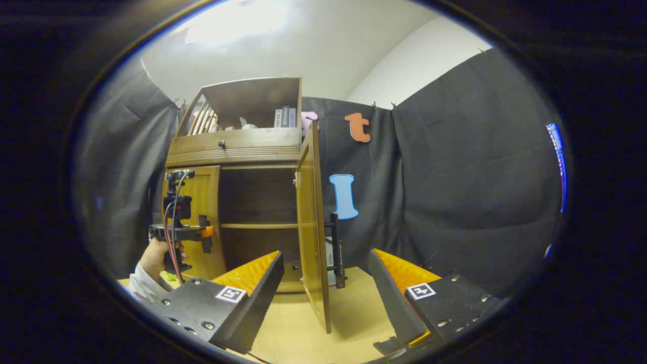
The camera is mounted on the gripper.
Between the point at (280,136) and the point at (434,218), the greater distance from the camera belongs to the point at (434,218).
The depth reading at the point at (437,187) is 77.2cm.
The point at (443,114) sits 71.4cm from the camera.
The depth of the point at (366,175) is 104.3cm.
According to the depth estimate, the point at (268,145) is 47.4cm from the camera.
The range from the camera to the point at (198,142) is 42.7cm.
